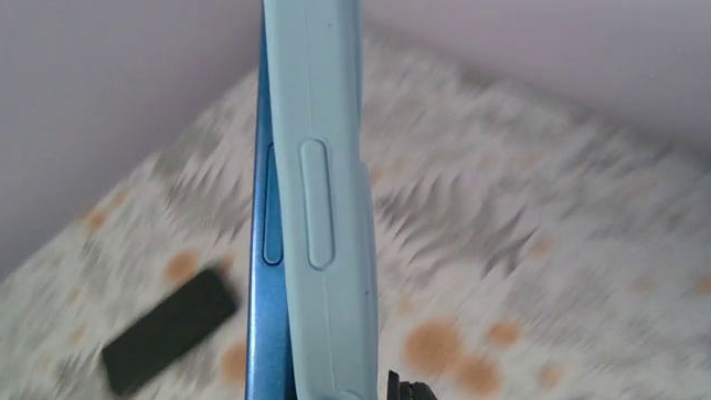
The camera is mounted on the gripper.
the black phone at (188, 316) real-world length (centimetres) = 15
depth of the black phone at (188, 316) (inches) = 18
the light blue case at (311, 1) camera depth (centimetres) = 6
